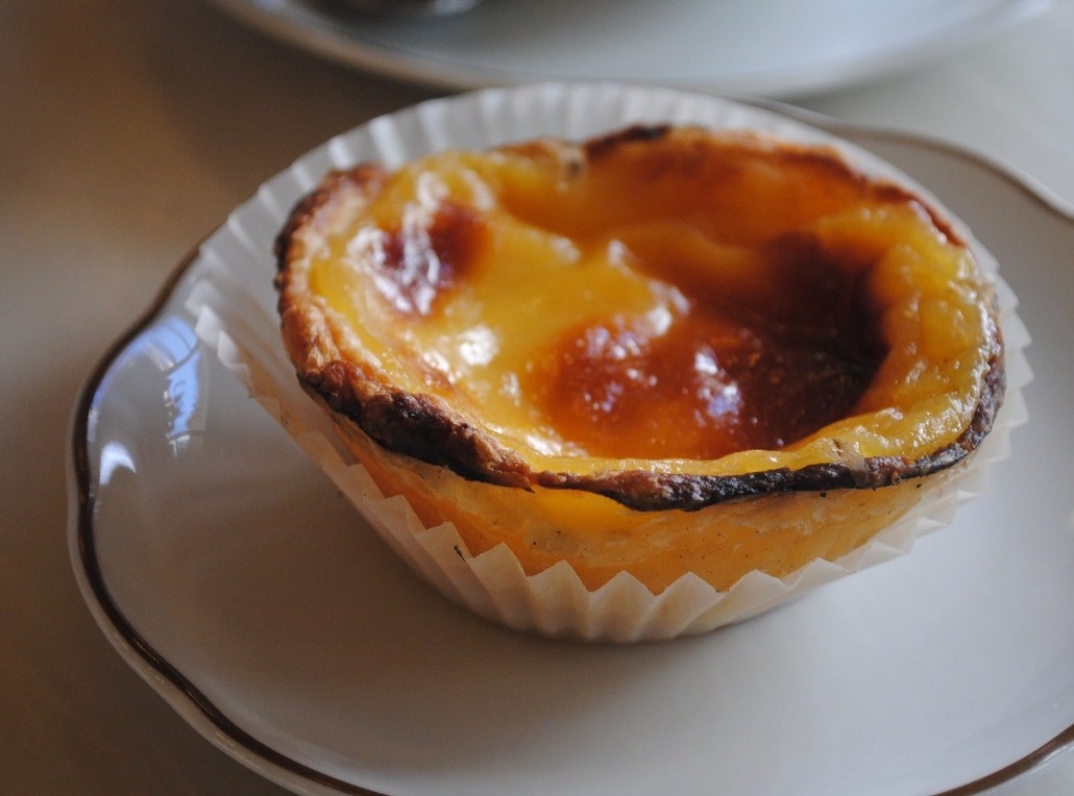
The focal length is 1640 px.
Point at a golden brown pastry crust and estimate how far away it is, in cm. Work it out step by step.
Location: (480, 448)
Endpoints: (282, 315), (979, 438)
Apparent size = sqrt((979 - 282)^2 + (438 - 315)^2) = 708 px
Real size ≈ 6.6 cm
Depth = focal length * real size / apparent size = 1640 * 6.6 / 708 = 15.3 cm
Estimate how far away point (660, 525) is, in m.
0.150
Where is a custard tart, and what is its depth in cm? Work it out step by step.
Location: (641, 346)
Endpoints: (282, 314), (1001, 377)
Apparent size = sqrt((1001 - 282)^2 + (377 - 314)^2) = 722 px
Real size ≈ 7.6 cm
Depth = focal length * real size / apparent size = 1640 * 7.6 / 722 = 17.3 cm
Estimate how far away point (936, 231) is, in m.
0.178
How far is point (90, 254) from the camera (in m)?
0.218
